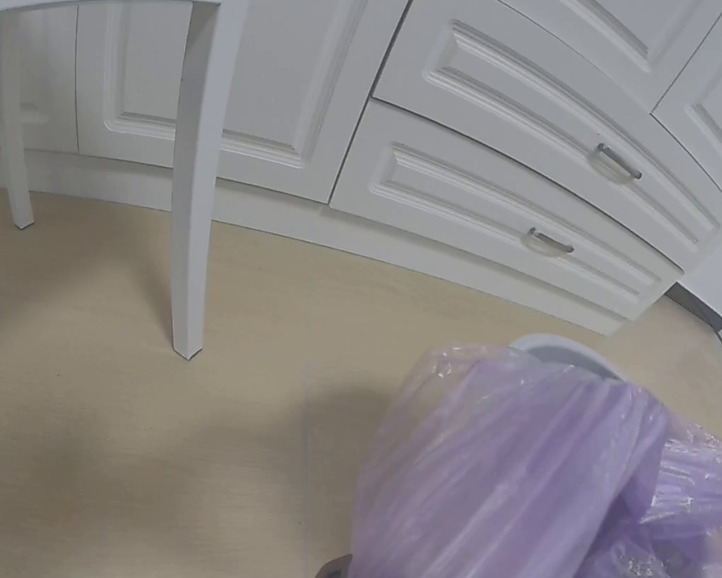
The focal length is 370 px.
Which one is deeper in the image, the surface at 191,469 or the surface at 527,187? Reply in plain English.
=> The surface at 527,187 is further.
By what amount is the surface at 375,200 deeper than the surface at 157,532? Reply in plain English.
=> Looks like 345 mm.
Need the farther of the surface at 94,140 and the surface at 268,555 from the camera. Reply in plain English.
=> The farther one is the surface at 94,140.
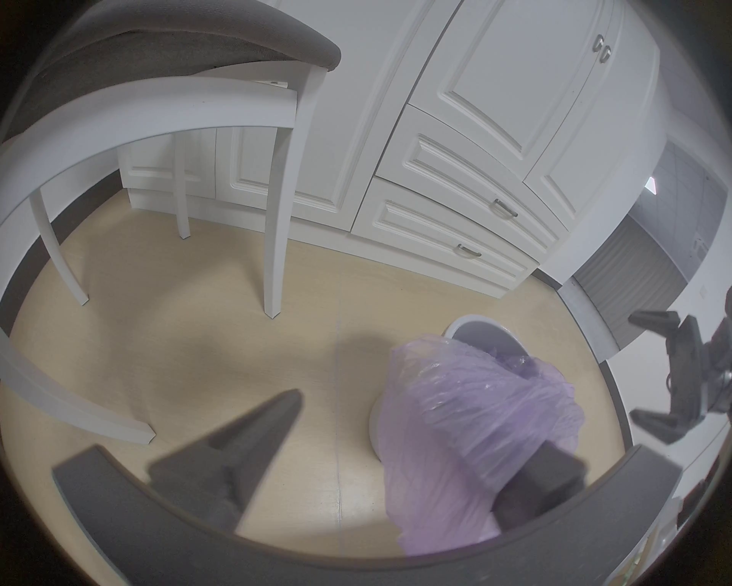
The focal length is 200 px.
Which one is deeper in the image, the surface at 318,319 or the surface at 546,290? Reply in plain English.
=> The surface at 546,290 is further.
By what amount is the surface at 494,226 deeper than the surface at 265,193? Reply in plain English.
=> Looks like 95 mm.
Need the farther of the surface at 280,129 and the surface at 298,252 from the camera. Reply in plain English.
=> The farther one is the surface at 298,252.
